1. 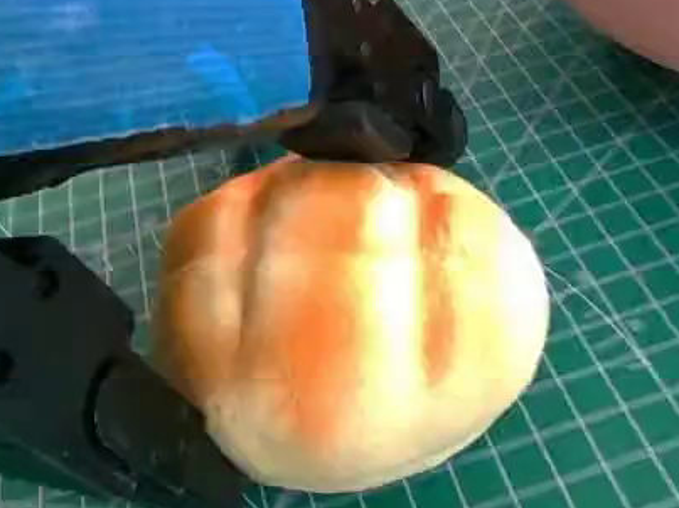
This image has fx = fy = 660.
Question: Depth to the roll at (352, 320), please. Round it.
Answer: Close to 10 cm.

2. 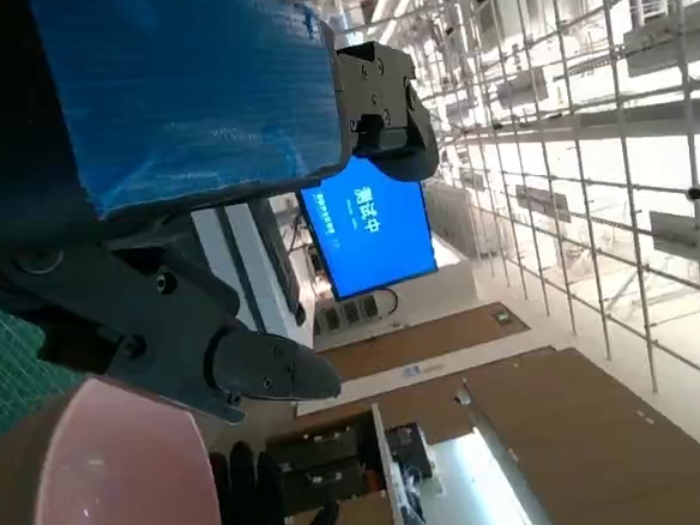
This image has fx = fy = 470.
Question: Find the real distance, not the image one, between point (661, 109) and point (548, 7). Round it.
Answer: It's about 140 cm.

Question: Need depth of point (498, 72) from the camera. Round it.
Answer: About 451 cm.

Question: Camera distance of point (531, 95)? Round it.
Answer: Around 409 cm.

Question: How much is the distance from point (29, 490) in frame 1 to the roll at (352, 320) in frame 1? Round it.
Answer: About 9 cm, straight-line.

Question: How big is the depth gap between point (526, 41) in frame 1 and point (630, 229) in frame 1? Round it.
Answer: Something like 4 cm.

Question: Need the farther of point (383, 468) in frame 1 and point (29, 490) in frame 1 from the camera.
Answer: Point (29, 490) in frame 1 is deeper.

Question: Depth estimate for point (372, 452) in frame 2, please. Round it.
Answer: 310 cm.

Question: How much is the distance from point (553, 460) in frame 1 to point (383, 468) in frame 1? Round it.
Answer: Approximately 5 cm.

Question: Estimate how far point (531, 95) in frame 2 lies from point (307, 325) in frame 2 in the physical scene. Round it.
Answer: Estimated: 353 cm.

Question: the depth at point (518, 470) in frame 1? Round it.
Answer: About 13 cm.

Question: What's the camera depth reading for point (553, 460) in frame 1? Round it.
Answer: 13 cm from the camera.

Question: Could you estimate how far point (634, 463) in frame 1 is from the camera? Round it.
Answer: 13 cm.

